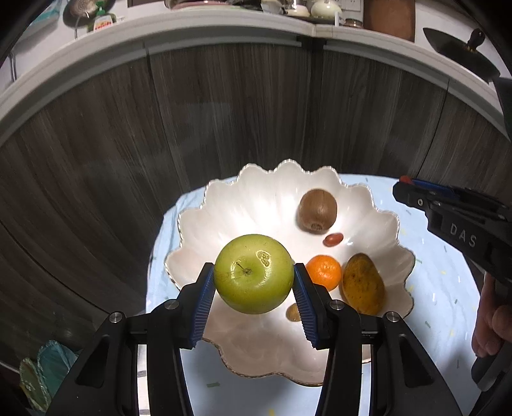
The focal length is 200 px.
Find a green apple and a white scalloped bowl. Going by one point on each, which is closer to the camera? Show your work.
Green apple: pixel (253, 270), depth ≈ 9.7 cm
White scalloped bowl: pixel (256, 346), depth ≈ 16.4 cm
Compare the depths: 9.7 < 16.4
Answer: green apple
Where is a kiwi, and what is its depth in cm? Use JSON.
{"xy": [317, 211], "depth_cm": 25.0}
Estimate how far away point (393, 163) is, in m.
0.412
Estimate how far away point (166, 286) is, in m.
0.224
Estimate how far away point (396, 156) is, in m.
0.394
